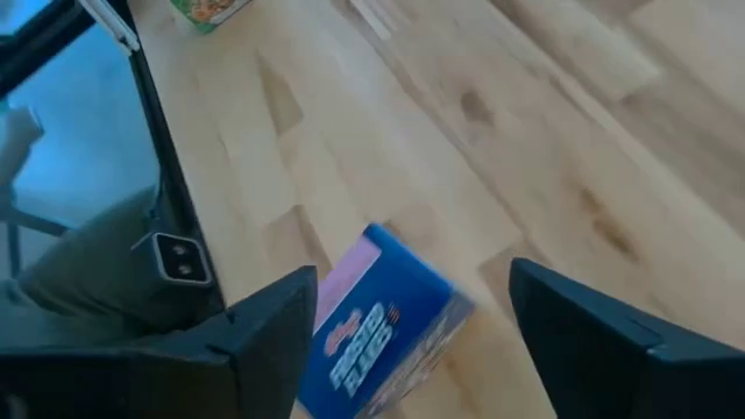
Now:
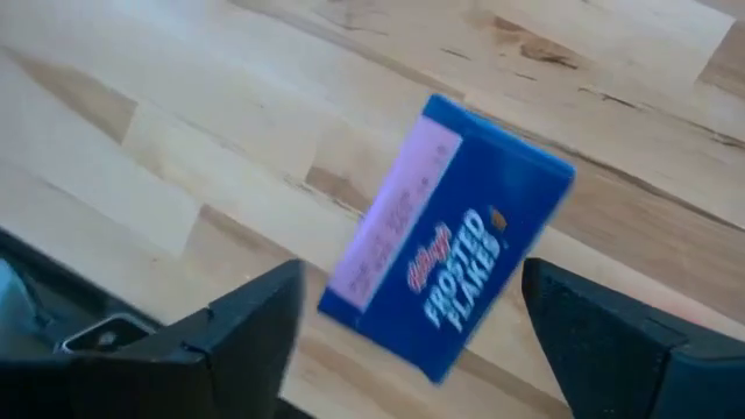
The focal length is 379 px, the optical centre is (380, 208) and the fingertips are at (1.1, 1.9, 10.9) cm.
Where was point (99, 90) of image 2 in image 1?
[289, 98]
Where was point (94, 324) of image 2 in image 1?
[177, 235]
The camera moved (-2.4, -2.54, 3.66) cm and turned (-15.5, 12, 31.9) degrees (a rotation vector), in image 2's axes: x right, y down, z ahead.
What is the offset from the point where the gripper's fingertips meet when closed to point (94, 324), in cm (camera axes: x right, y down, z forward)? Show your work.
Same point in image 1: (177, 235)
Lens distortion: small
With the camera's turn undone = (177, 235) rotated by (15.5, -12, -31.9) degrees = (95, 273)
Disparity in y = 273 - 324 = -51 px
Pixels from centre = 273 - 208 = 65 px
Depth = (focal length · move down - pixels from centre · move ahead) / disparity = (379 · (-2.54) - 65 · 3.66) / (-51) = (-962.66 - 237.9) / (-51) = -1200.56 / (-51) = 23.5 cm
Right of the camera ≈ -17.9 cm
Down from the camera ≈ 7.2 cm
Offset = (right, down, depth) - fingertips = (-17.9, 7.2, 23.5) - (1.1, 1.9, 10.9) = (-19.0, 5.3, 12.6) cm
If I closed now, would that point be between the fingertips? no
